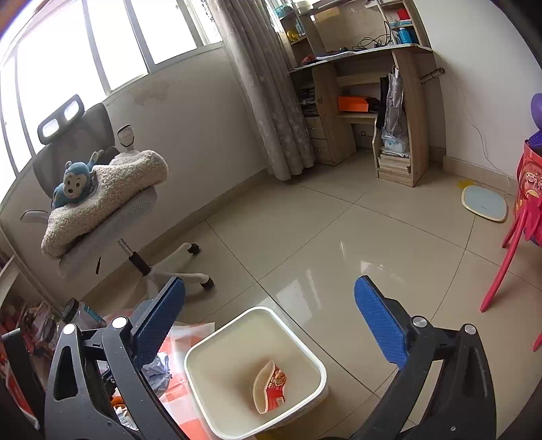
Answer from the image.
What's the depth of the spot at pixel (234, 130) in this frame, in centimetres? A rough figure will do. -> 133 centimetres.
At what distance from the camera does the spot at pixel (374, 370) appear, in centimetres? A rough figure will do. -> 40 centimetres.
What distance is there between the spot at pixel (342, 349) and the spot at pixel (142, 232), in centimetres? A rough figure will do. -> 133 centimetres.
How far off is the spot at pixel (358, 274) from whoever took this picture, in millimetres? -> 678 millimetres.
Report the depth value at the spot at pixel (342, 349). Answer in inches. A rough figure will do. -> 19 inches.
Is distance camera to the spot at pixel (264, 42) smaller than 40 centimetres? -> No.
